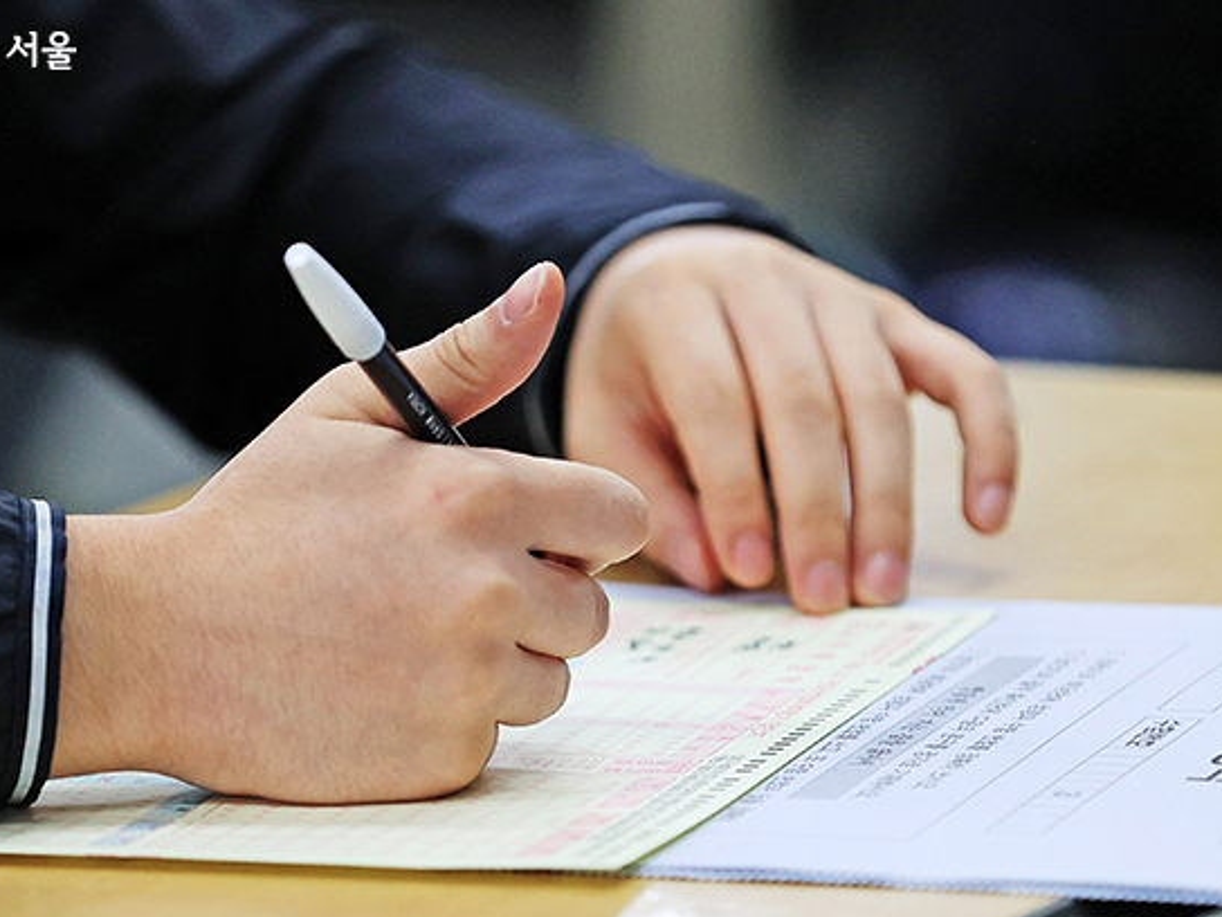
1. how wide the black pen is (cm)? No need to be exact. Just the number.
1
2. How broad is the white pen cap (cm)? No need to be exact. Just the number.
1
